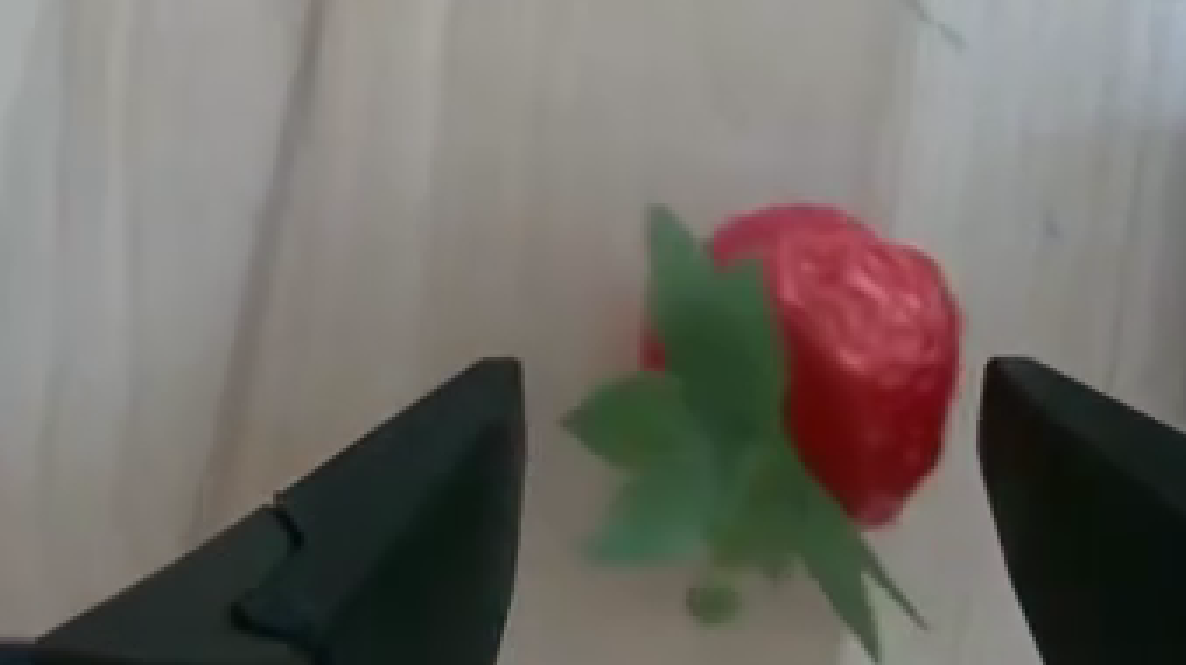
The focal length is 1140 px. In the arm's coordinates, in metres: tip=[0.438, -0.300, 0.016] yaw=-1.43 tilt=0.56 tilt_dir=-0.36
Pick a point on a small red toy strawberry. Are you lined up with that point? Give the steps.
Small red toy strawberry: pixel (823, 365)
Going straight down, the gripper lands at: (756, 418)
Gap right in the picture ≈ 0.005 m
Gap up in the picture ≈ 0.005 m
Picture right, in the arm's axes = (cos(yaw), sin(yaw)) = (cos(-1.43), sin(-1.43)) = (0.140, -0.990)
Picture up, in the arm's axes = (-sin(yaw), cos(yaw)) = (0.990, 0.140)
Move = gap right · picture right + gap up · picture up = 0.005 · (0.140, -0.990) + 0.005 · (0.990, 0.140) = (0.006, -0.004) m
Goal = tip + move = (0.438, -0.300) + (0.006, -0.004) = (0.444, -0.304) m
Length of the move = √(0.006² + (-0.004)²) = 0.007 m
Lined up (within 0.02 m)? 0.007 < 0.02, so yes
